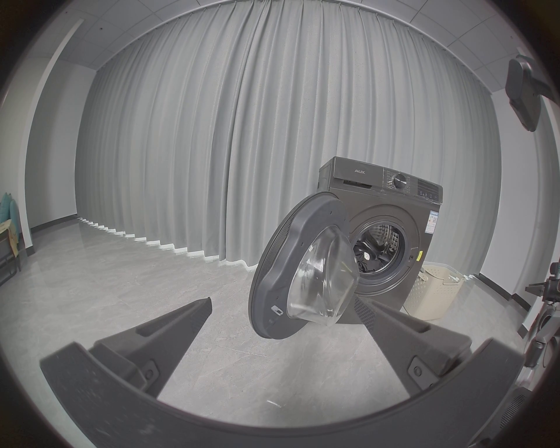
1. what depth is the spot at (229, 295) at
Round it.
89 cm.
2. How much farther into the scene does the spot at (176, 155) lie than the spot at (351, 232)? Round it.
45 cm.
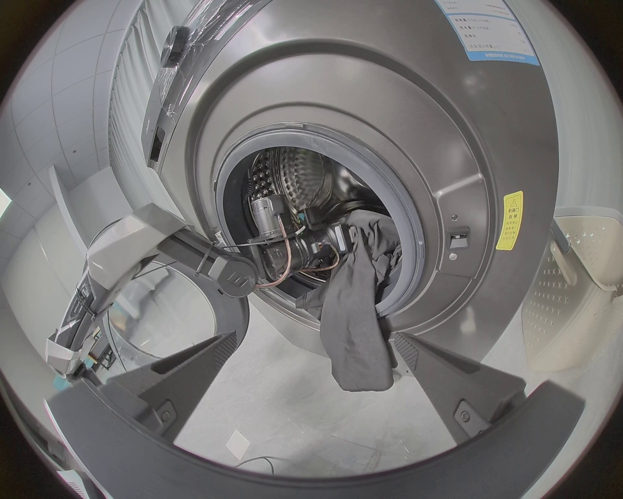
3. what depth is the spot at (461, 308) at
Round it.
16 cm.
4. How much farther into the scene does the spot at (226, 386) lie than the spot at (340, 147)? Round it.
44 cm.
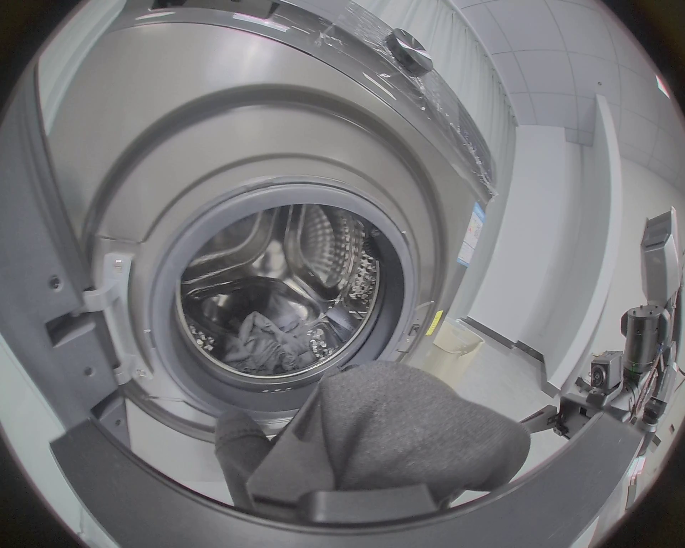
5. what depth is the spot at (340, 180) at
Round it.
15 cm.
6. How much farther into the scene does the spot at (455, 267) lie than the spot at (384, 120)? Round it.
15 cm.
